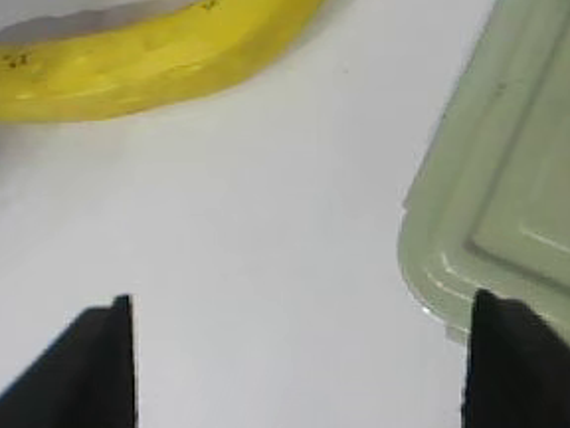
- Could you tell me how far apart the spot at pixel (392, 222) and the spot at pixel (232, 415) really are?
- 10.1cm
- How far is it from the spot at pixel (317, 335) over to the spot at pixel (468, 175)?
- 10.6cm
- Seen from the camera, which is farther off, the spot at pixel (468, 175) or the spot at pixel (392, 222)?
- the spot at pixel (392, 222)
